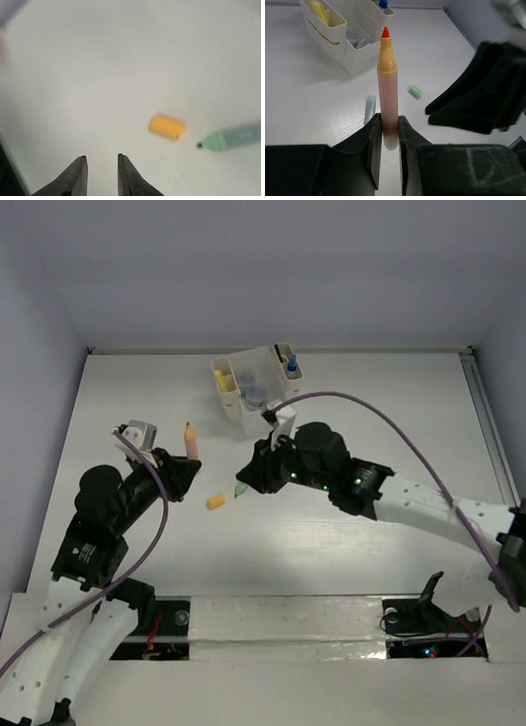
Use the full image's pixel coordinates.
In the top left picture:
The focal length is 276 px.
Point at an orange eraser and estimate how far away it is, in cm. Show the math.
Position in the image: (166, 126)
Endpoints: (150, 121), (184, 132)
Span in pixels = √((184 - 150)² + (132 - 121)²) = 36 px
Physical span ≈ 4.7 cm
Distance from the camera = focal length · physical span / span in pixels = 276 · 4.7 / 36 = 36.0 cm
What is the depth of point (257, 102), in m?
0.32
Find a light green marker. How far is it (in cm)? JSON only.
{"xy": [246, 133], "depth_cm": 30.5}
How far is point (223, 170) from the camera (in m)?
0.31
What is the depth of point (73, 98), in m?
0.44
